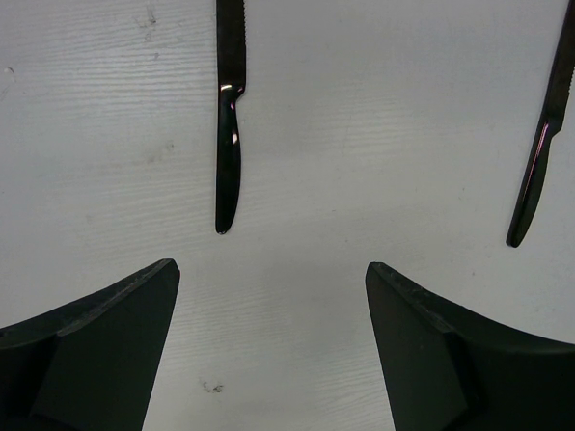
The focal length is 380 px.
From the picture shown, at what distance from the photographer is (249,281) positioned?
286 millimetres

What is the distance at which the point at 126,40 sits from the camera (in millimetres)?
248

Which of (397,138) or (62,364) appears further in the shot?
(397,138)

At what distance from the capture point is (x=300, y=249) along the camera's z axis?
28.9cm

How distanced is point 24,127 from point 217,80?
0.130 m

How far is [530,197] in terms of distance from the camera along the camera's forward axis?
1.029 feet

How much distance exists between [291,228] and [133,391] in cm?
19.0

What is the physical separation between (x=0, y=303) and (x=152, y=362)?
207mm

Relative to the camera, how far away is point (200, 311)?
28.3 centimetres

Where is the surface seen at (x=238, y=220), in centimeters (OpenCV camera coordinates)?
(-3.6, 0.4, 27.8)

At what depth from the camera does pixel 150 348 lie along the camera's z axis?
120mm

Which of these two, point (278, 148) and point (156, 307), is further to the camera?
point (278, 148)

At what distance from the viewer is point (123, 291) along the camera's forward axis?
4.15 inches

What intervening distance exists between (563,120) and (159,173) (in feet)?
1.063

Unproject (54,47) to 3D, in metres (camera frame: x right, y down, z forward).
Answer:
(-0.150, -0.108, 0.242)

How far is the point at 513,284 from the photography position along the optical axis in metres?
0.327

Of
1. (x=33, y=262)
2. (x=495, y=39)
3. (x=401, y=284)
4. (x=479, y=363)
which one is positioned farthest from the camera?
(x=495, y=39)

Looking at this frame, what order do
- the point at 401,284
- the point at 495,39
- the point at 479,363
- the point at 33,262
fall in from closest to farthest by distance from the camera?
the point at 479,363
the point at 401,284
the point at 33,262
the point at 495,39

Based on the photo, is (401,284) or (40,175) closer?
(401,284)

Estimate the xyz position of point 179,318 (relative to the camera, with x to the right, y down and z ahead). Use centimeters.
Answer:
(-8.1, 7.8, 28.1)

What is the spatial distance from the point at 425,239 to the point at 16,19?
0.323 m

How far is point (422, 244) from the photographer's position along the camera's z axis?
30.6cm

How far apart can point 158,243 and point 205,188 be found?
0.052m
